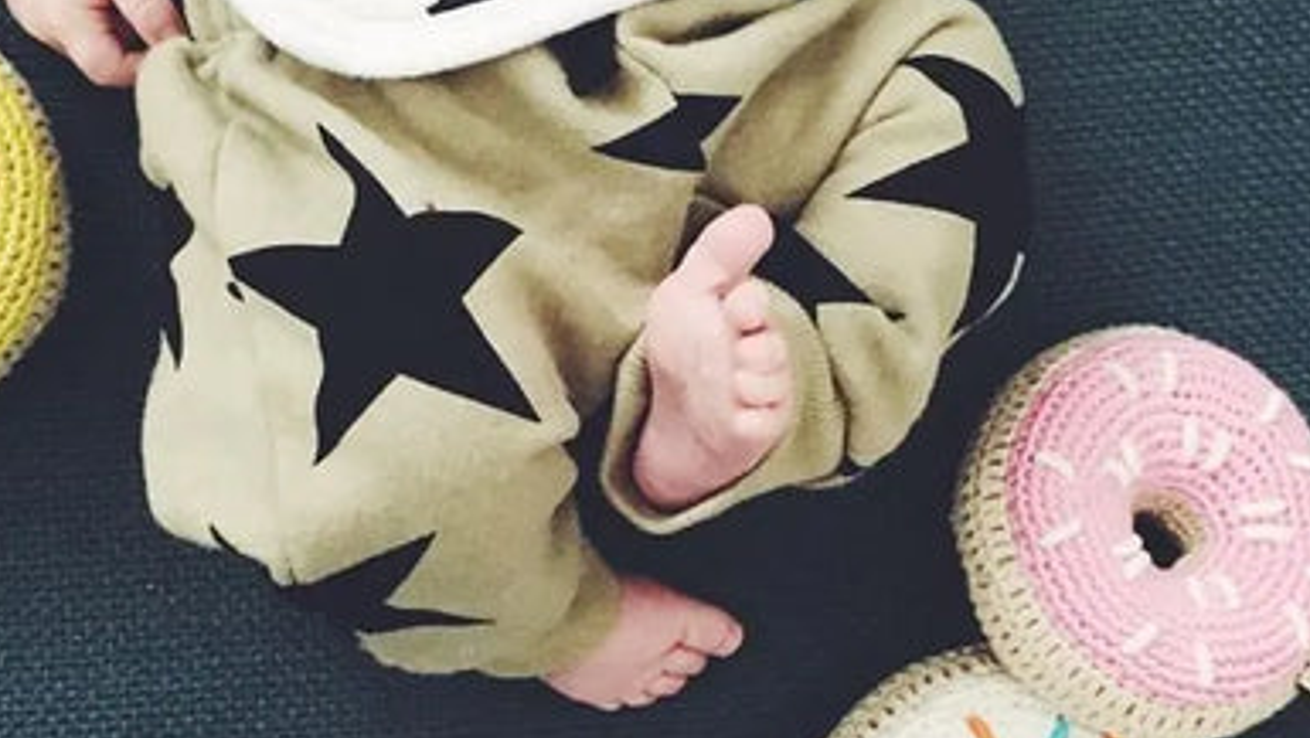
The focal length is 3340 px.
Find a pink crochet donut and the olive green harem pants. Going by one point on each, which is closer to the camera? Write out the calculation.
Pink crochet donut: pixel (1155, 535), depth: about 85.1 cm
Olive green harem pants: pixel (535, 287), depth: about 75.4 cm
Comparison: 75.4 < 85.1
Closer to the camera: olive green harem pants
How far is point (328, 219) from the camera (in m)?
0.745
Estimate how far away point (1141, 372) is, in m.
0.814
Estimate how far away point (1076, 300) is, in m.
0.868
